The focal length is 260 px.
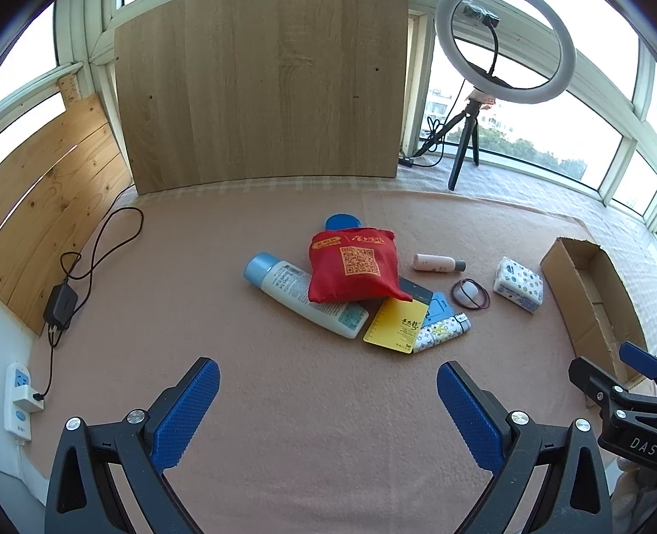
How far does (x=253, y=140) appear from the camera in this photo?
16.72 inches

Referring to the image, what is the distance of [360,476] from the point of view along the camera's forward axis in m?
0.175

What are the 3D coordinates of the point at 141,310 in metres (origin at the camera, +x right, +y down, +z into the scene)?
(-0.246, 0.053, 0.280)

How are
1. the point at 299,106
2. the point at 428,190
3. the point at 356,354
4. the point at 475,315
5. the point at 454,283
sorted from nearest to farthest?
the point at 356,354 < the point at 475,315 < the point at 454,283 < the point at 299,106 < the point at 428,190

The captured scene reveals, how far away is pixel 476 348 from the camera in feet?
0.836

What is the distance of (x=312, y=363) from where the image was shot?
0.814 feet

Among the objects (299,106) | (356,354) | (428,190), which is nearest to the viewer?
(356,354)

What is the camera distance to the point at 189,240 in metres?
0.363

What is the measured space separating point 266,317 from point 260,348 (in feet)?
0.120

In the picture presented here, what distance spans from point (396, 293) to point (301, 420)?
0.497 feet

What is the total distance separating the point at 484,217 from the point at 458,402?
42.7cm

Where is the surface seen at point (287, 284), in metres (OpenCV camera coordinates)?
(-0.043, 0.019, 0.277)

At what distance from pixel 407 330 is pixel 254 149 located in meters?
0.396

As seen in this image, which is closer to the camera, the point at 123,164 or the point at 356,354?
the point at 356,354

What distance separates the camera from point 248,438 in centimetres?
19.6

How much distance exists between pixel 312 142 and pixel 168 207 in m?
0.292

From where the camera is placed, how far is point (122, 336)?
25.4cm

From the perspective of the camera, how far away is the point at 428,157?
21.80 inches

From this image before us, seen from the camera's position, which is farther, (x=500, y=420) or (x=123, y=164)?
(x=123, y=164)

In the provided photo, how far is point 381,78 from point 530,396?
51.2 centimetres

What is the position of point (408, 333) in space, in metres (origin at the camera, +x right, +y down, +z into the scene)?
(0.083, 0.068, 0.258)

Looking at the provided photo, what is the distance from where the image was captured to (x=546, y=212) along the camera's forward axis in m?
0.451

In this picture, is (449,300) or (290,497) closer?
(290,497)
